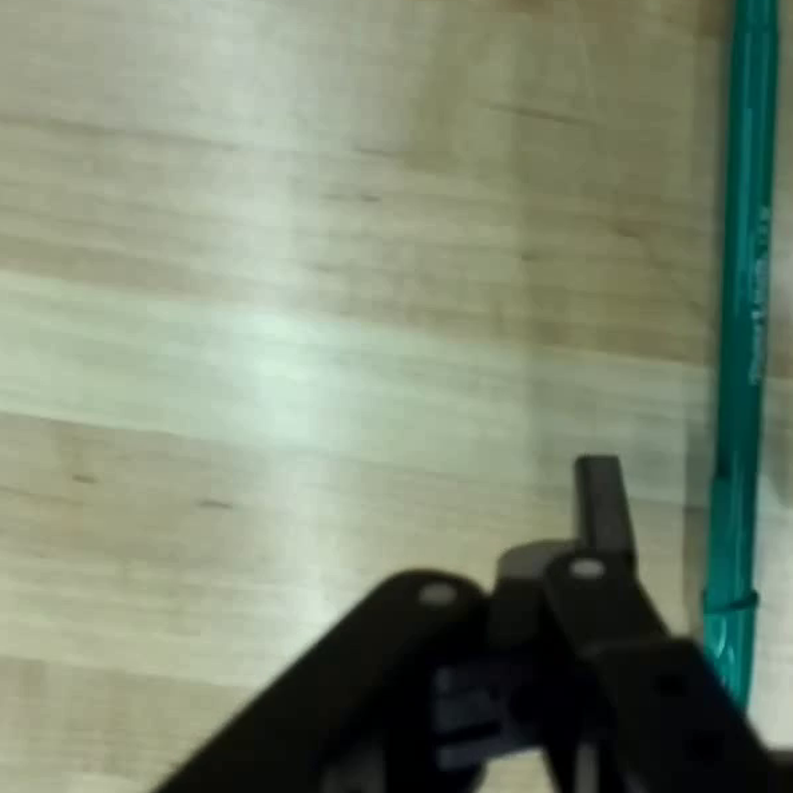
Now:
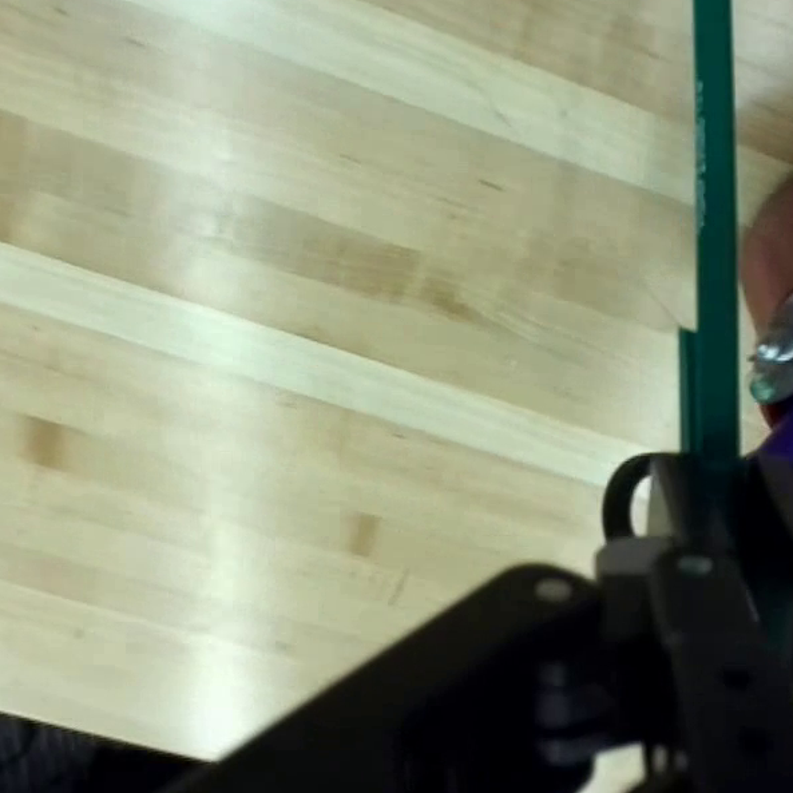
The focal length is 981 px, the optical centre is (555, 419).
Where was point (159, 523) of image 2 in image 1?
out of view
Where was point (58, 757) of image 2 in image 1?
out of view
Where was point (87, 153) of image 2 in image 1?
[155, 683]
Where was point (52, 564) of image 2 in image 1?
out of view
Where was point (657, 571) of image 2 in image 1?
on the gripper
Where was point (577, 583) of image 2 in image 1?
on the gripper
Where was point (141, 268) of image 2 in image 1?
out of view
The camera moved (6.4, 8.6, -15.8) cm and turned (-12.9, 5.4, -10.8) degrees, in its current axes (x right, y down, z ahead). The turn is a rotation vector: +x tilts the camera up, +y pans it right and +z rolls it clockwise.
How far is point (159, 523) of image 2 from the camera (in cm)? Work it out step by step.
Match in image 1: out of view, so can't triangulate
Estimated depth ≈ 44.6 cm
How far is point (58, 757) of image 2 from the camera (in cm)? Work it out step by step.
Match in image 1: out of view, so can't triangulate
Estimated depth ≈ 166.7 cm
